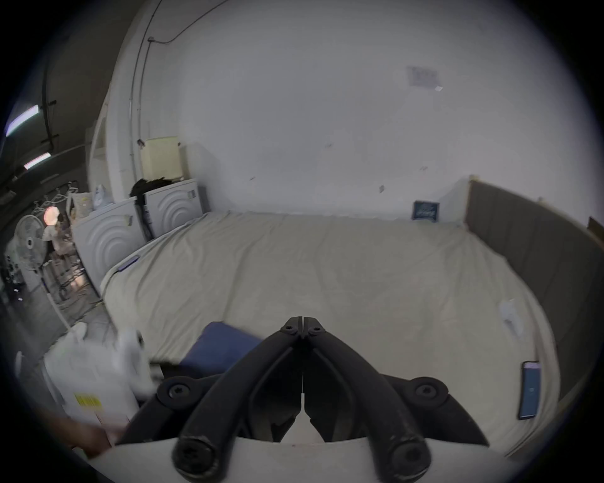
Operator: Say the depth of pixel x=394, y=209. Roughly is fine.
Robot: The camera is 42 in from pixel x=394, y=209.
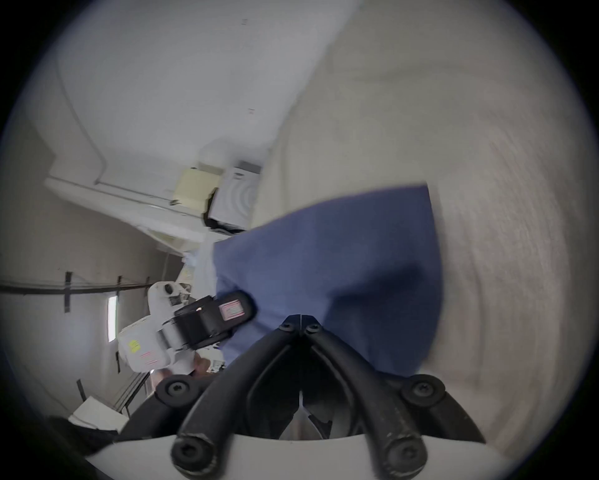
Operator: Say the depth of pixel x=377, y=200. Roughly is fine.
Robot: The camera is 5 in from pixel x=377, y=200.
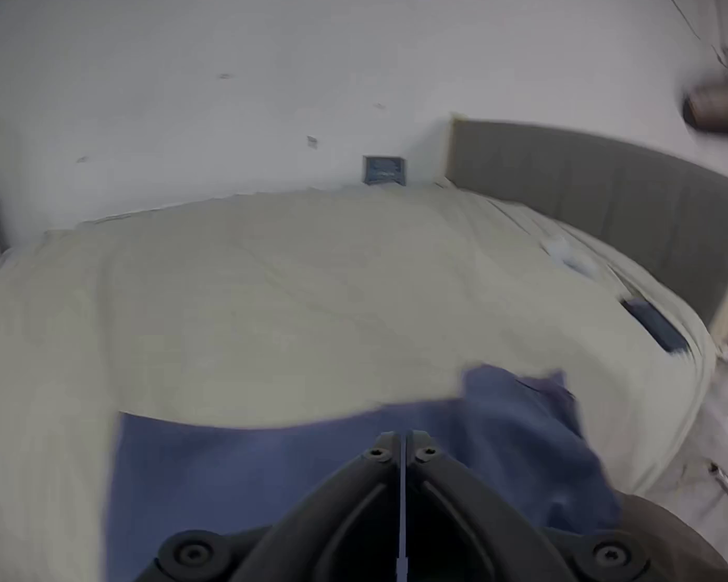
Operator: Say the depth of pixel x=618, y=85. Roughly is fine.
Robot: The camera is 49 in from pixel x=618, y=85.
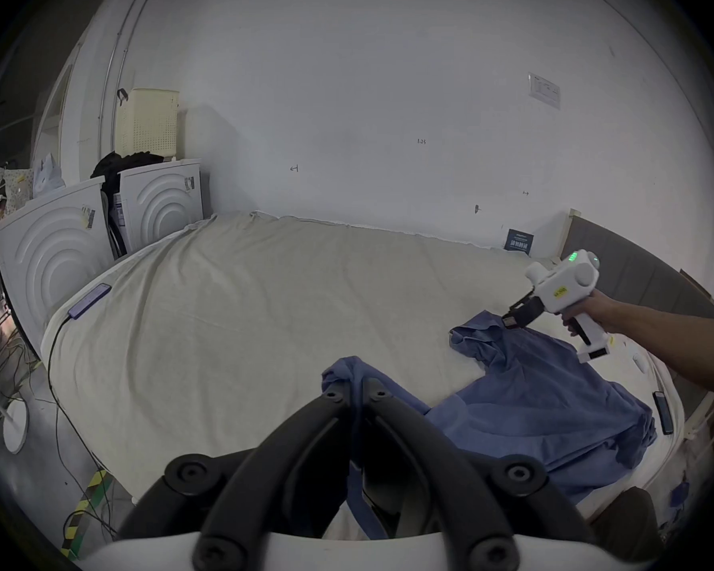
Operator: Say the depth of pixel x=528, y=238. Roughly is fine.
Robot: The camera is 41 in from pixel x=528, y=238.
